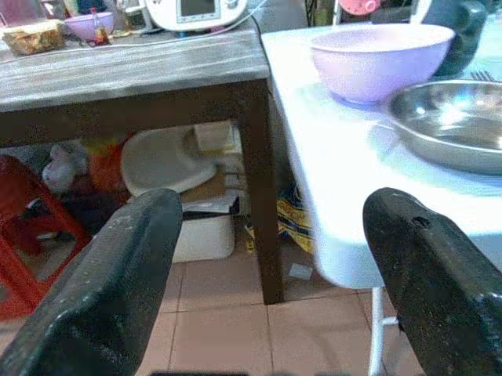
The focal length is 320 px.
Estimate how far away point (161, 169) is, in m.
1.024
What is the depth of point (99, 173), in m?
1.095
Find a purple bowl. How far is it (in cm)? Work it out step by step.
Position in the image: (380, 59)
Endpoints: (315, 67), (442, 61)
Size in pixels = sqrt((442 - 315)**2 + (67 - 61)**2) = 127 px
True size ~ 12.2 cm
Depth = focal length * true size / size in pixels = 320 * 12.2 / 127 = 30.7 cm
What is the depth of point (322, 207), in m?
0.218
